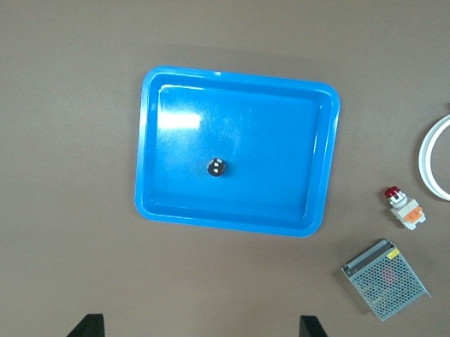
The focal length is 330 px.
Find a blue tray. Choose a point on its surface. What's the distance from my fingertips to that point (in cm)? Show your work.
Where the fingertips would meet: at (201, 334), depth: about 16.4 cm
Blue tray: at (268, 126), depth: about 58.8 cm
Forward = object depth - fingertip depth = 58.8 - 16.4 = 42.4 cm
Right of the fingertips: about 9.1 cm
Down from the fingertips: about -20.9 cm
Straight-line distance = sqrt(forward^2 + right^2 + down^2) = sqrt(42.4^2 + 9.1^2 + (-20.9)^2) = 48.1 cm
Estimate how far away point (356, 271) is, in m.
0.60
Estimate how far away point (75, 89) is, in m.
0.58
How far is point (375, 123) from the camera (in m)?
0.58
